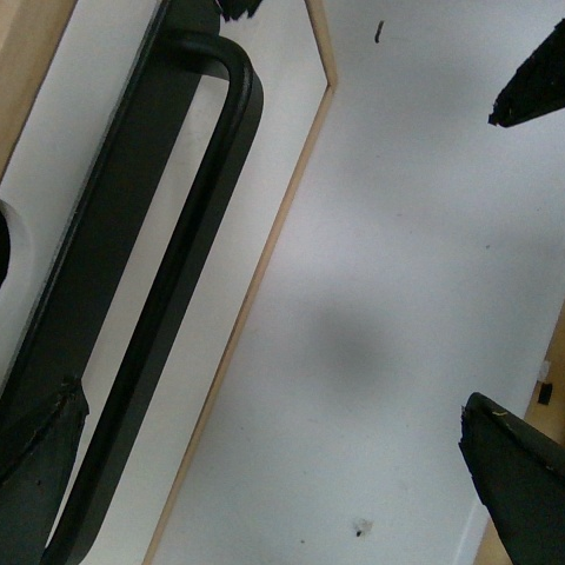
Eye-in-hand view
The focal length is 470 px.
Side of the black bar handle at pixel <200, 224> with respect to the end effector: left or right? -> left
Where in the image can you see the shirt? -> not in the image
